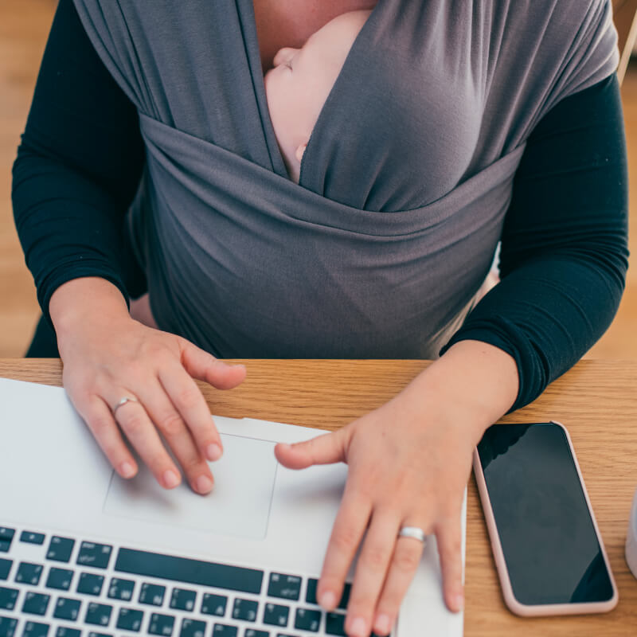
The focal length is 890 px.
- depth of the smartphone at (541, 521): 608mm.
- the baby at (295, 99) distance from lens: 705mm.
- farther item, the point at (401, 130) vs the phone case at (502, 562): The point at (401, 130).
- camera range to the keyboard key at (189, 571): 565mm.
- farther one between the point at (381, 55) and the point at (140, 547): The point at (381, 55).
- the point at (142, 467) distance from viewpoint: 615mm.
